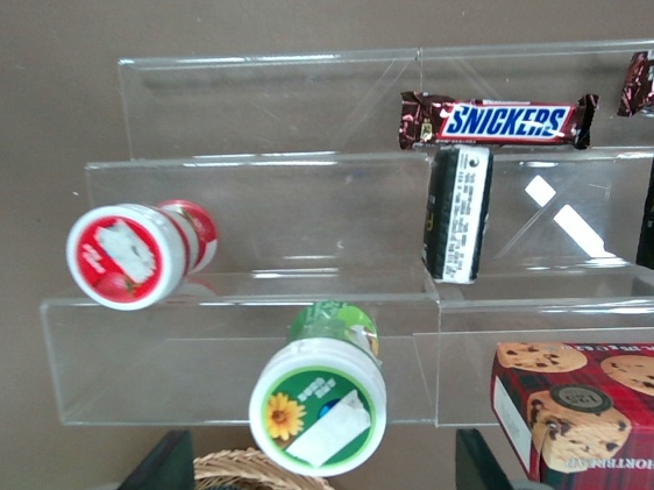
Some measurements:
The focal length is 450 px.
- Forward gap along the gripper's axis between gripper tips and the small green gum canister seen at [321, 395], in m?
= 0.020
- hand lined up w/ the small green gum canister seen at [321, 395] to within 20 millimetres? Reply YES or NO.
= YES
